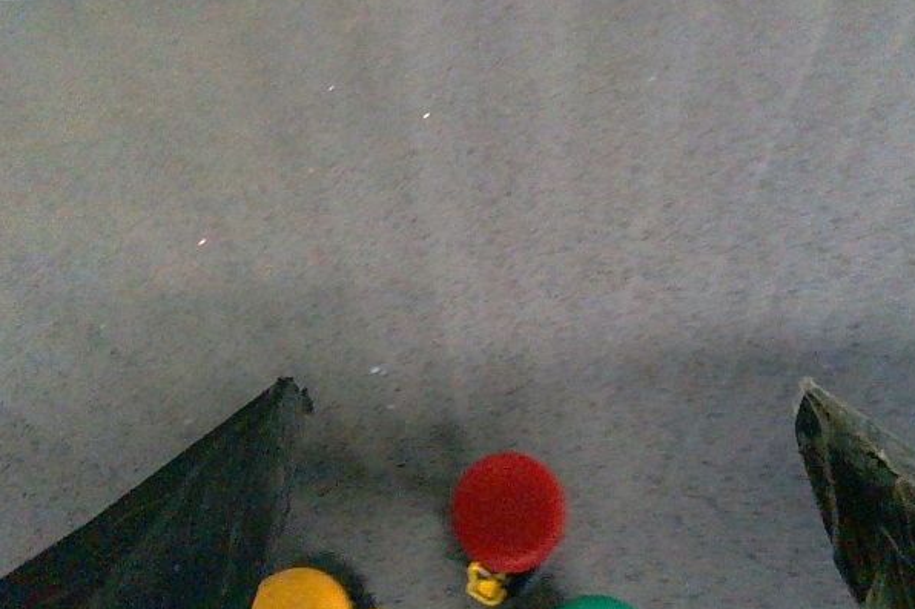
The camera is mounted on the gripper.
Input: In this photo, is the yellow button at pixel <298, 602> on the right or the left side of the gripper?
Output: left
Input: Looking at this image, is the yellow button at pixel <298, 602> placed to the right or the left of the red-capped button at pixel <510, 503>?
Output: left
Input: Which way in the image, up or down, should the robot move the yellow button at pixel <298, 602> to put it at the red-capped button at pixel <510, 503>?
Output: up
